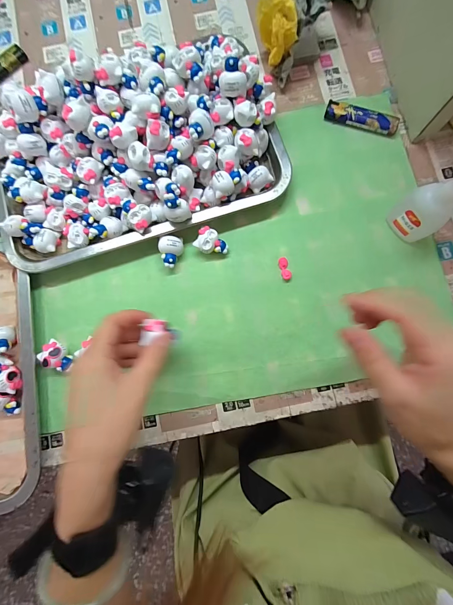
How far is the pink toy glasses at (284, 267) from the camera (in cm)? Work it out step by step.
Edge pixels: (281, 257), (288, 281)
Actual size ≈ 2.7 cm
Apparent size = √((288 - 281)² + (281 - 257)²) = 25 px
Focal length ≈ 290 px
Distance from the camera = focal length × actual size / apparent size = 290 × 2.7 / 25 = 31.3 cm
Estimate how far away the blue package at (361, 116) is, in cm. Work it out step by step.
Edge pixels: (325, 109), (398, 127)
Actual size ≈ 8.3 cm
Apparent size = √((398 - 325)² + (127 - 109)²) = 75 px
Distance from the camera = focal length × actual size / apparent size = 290 × 8.3 / 75 = 32.1 cm
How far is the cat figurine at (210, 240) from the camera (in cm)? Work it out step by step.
Edge pixels: (192, 244), (227, 244)
Actual size ≈ 3.7 cm
Apparent size = 227 - 192 = 35 px
Distance from the camera = focal length × actual size / apparent size = 290 × 3.7 / 35 = 30.7 cm
